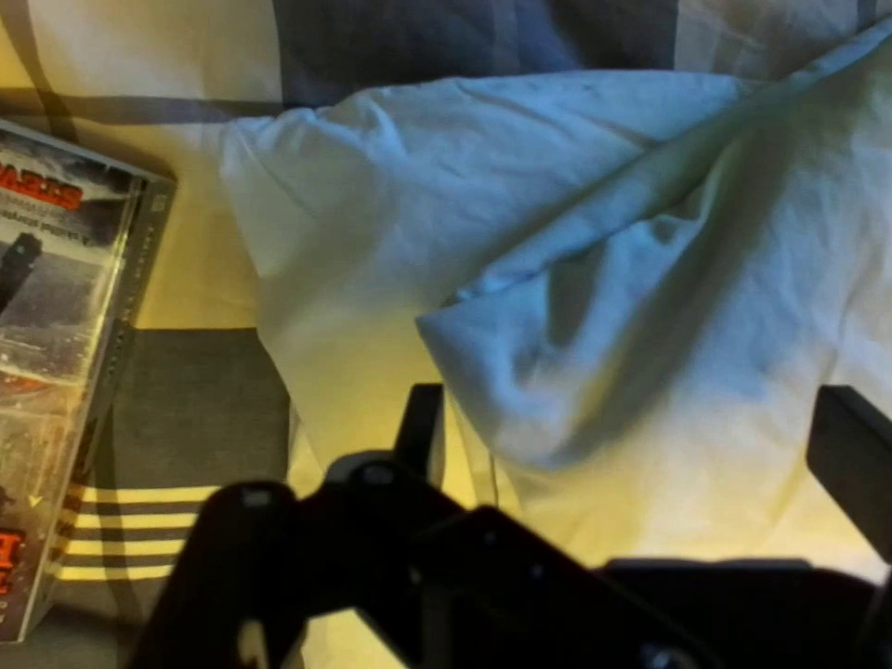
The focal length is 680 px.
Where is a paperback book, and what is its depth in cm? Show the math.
Position in the image: (7, 373)
Opposite edges: (33, 130), (33, 627)
Size in the image = 627 - 130 = 497 px
Actual size ≈ 17.2 cm
Distance = focal length × actual size / size in the image = 680 × 17.2 / 497 = 23.5 cm
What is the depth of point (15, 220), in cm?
21.2
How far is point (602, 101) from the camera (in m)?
0.219
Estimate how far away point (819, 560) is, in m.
0.210
